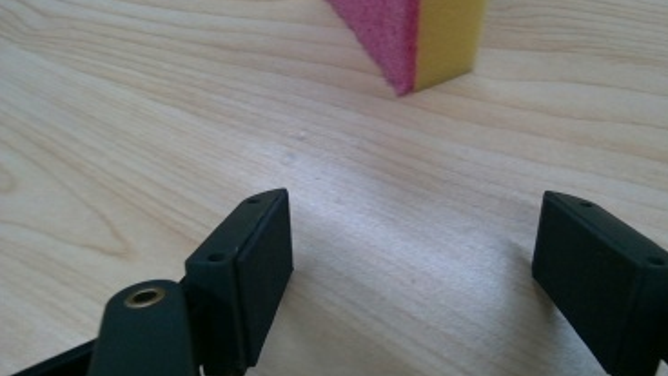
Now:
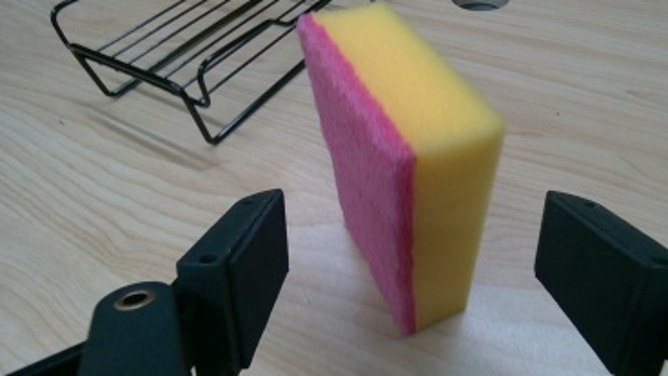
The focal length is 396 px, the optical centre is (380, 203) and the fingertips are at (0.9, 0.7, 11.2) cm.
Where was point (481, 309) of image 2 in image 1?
[492, 71]
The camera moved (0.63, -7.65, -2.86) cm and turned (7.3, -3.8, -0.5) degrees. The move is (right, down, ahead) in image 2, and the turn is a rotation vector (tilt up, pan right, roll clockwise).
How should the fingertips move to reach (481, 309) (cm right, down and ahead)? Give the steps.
Same point in image 1: (492, 71)
Lens distortion: small
Corrected for the turn = (492, 71) rotated by (-7.3, 3.8, 0.5) degrees = (518, 124)
Shift in y = 124 − 309 = -185 px
Pixels from centre = 124 − 203 = -79 px
Depth = (focal length × move down − pixels from centre × move ahead) ÷ shift = (396 × (-7.65) − (-79) × (-2.86)) ÷ (-185) = (-3029.4 − 225.94) ÷ (-185) = -3255.34 ÷ (-185) = 17.6 cm
Right of the camera = (x − centre x) × depth ÷ focal length = (481 − 380) × 17.6 ÷ 396 = 4.5 cm
Down from the camera = (y − centre y) × depth ÷ focal length = (309 − 203) × 17.6 ÷ 396 = 4.7 cm
From the fingertips = (right, down, depth) − fingertips = (4.5, 4.7, 17.6) − (0.9, 0.7, 11.2) = (3.6, 4.0, 6.4) cm
Between the fingers? no
